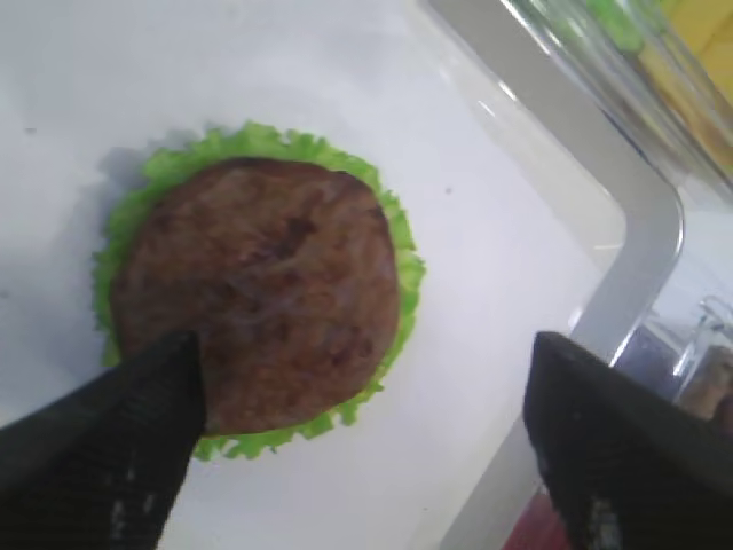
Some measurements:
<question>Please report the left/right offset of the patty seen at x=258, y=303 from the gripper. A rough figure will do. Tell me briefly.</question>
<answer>Best guess: 32 mm left.</answer>
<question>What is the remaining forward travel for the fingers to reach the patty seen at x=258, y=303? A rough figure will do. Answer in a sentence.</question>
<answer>That'd be 41 mm.</answer>
